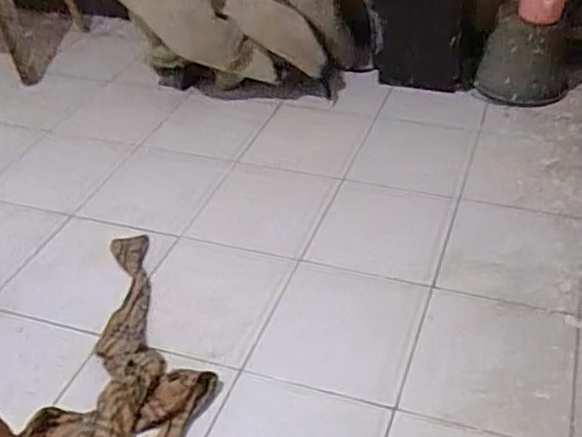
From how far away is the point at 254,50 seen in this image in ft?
5.81

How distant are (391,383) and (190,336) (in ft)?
1.34

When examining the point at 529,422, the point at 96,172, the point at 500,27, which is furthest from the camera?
the point at 96,172

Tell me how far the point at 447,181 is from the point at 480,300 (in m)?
0.43

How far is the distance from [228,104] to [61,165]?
630 mm

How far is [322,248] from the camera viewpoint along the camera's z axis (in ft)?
5.77

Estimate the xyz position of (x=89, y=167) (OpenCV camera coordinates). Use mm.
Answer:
(-639, -166, 2161)

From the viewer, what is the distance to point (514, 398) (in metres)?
1.14

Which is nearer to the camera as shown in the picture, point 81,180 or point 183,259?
point 183,259

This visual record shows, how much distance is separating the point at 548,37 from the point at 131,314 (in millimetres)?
1481

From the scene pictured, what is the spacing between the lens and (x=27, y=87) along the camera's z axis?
2157 millimetres

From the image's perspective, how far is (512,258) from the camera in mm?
1394

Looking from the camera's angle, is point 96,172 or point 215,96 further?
point 96,172

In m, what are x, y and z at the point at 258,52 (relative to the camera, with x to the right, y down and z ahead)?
(-0.087, -0.459, 1.781)

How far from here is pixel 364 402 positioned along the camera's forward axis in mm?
1175

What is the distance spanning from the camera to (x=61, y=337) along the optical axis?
4.521ft

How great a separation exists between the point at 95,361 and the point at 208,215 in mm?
730

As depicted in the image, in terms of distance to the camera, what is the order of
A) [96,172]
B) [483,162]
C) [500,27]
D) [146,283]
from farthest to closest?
[96,172] > [500,27] > [483,162] > [146,283]

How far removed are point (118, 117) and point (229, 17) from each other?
23.17 inches

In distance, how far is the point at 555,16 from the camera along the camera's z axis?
1.83 meters

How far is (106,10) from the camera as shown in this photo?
2.18m

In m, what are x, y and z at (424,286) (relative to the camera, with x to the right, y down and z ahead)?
(0.286, 0.146, 1.351)

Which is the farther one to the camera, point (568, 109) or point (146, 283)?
point (568, 109)
